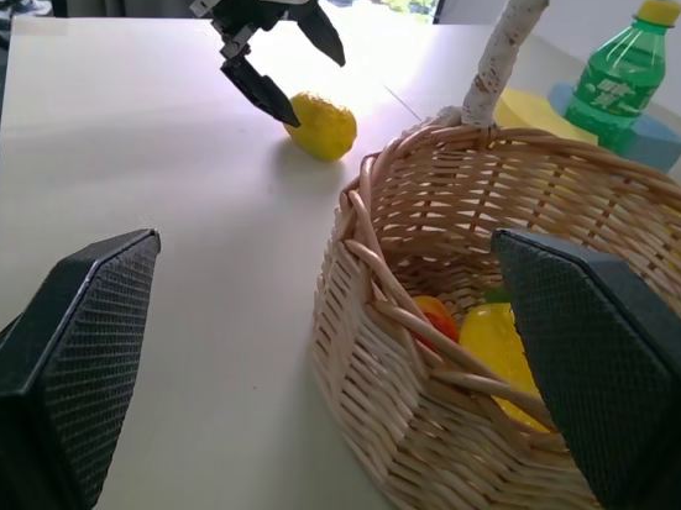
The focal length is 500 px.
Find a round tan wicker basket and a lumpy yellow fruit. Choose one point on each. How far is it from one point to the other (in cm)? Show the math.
Round tan wicker basket: at (423, 422), depth ~ 16.6 cm
Lumpy yellow fruit: at (326, 132), depth ~ 40.2 cm
Difference across the image ~ 13.6 cm
Depth difference = 40.2 - 16.6 = 23.6 cm
Total distance = sqrt(difference across the image**2 + depth difference**2) = sqrt(13.6**2 + 23.6**2) = 27.2 cm
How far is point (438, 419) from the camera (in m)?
0.161
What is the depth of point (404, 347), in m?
0.160
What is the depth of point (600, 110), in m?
0.441
